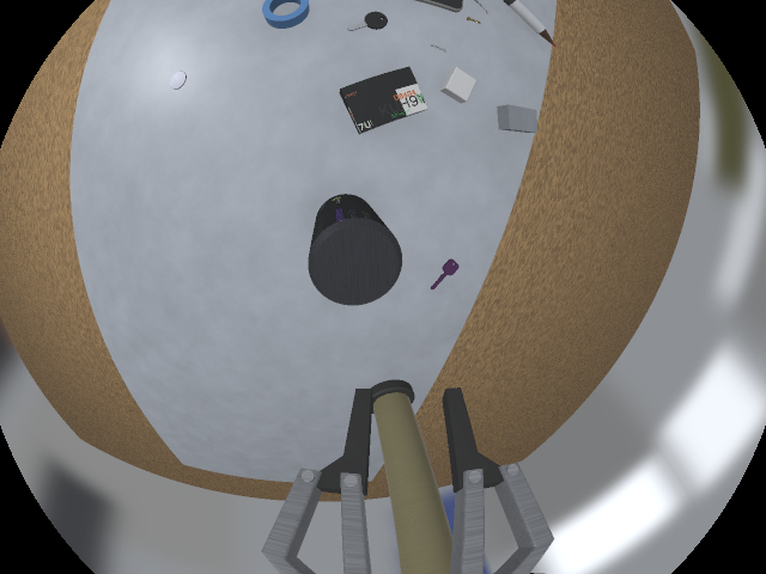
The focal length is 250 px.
fingertip distance (the box seen at (383,99))	247 millimetres
measured fingertip distance to the key seen at (371,22)	331 millimetres
the can lateral offset from jaws	left 33 millimetres
claw tip to the block seen at (459,85) distance	289 millimetres
the key seen at (447,270) offset from gripper (L/R)	right 68 millimetres
